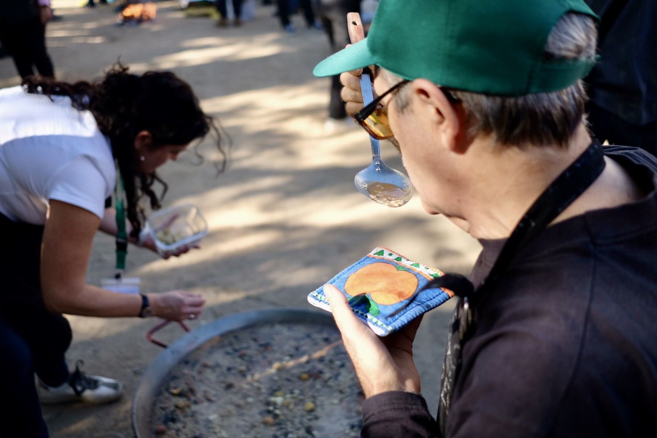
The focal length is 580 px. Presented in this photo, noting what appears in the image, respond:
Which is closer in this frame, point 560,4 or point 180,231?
point 560,4

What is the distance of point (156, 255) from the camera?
12.2 feet

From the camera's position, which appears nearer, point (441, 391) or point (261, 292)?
point (441, 391)

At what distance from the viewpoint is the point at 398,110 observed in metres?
1.05

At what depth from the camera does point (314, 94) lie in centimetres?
639

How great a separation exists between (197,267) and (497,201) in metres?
2.87

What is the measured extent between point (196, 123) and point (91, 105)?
14.3 inches

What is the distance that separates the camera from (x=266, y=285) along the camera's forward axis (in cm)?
343

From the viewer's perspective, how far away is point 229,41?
29.3 feet

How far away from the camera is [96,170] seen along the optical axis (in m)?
1.86

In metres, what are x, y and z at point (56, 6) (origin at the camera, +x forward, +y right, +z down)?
(12.93, -6.10, -4.78)

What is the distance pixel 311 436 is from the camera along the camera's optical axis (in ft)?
6.77

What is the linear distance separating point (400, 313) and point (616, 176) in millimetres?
510

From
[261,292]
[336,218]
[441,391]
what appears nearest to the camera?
[441,391]

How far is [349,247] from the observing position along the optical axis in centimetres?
374

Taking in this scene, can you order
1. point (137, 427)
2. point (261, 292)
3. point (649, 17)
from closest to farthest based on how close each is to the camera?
1. point (137, 427)
2. point (649, 17)
3. point (261, 292)

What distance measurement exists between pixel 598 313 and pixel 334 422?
146 centimetres

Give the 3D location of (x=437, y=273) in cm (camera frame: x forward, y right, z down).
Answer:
(144, 27, 13)

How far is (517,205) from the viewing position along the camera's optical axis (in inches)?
38.1

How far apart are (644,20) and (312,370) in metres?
1.98

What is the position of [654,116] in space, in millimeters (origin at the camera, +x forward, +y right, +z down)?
(2527, 1424, -445)

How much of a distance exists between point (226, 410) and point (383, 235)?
1922 mm

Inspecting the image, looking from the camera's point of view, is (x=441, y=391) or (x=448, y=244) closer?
(x=441, y=391)
